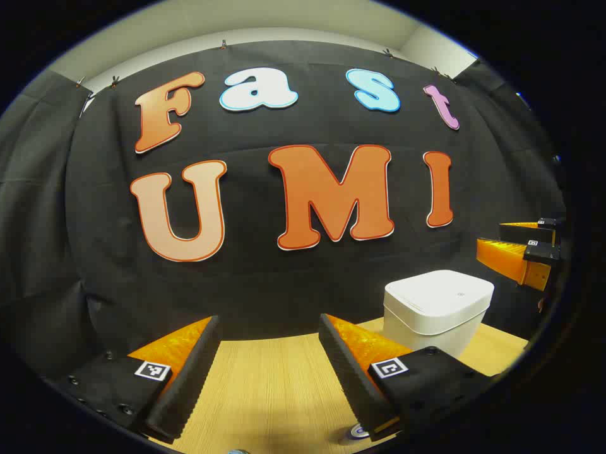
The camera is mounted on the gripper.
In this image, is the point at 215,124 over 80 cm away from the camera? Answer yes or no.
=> No.
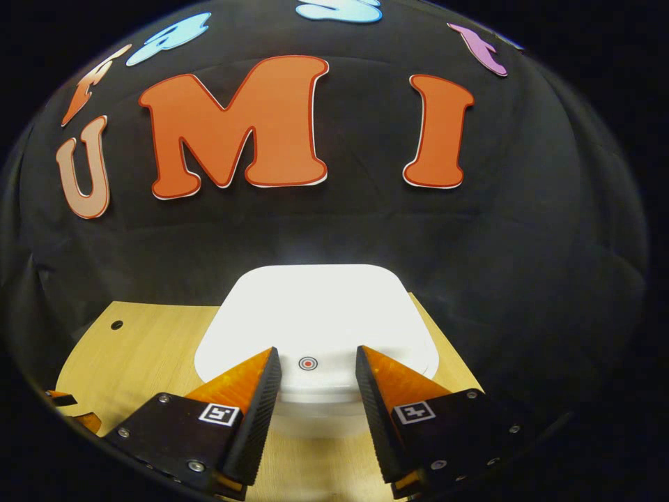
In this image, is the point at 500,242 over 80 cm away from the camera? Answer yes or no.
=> No.
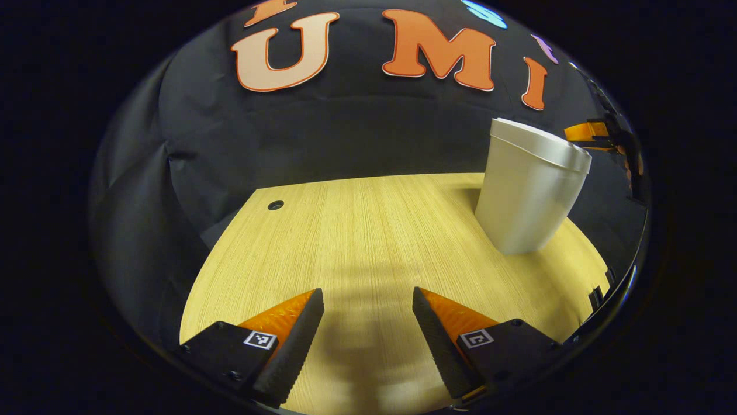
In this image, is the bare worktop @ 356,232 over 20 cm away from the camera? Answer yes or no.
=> Yes.
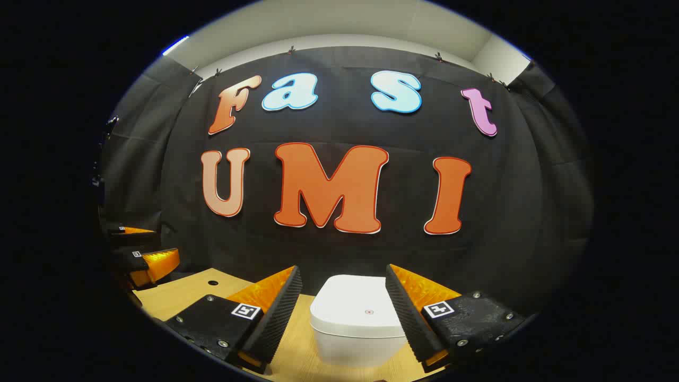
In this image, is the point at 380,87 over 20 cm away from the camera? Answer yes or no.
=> Yes.
